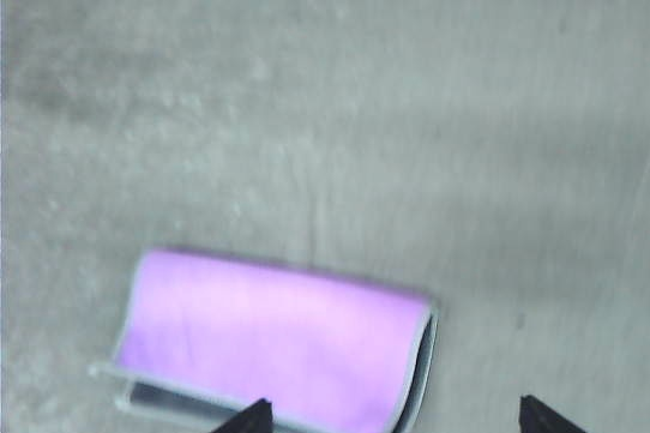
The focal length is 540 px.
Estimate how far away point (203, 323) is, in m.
0.404
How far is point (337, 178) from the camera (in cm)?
43.6
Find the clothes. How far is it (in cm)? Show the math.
Position in the image: (282, 348)
Endpoints: (125, 319), (426, 385)
Apparent size = √((426 − 125)² + (385 − 319)²) = 308 px
Actual size ≈ 23.8 cm
Depth = focal length × actual size ÷ apparent size = 540 × 23.8 ÷ 308 = 41.7 cm
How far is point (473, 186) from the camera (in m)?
0.413
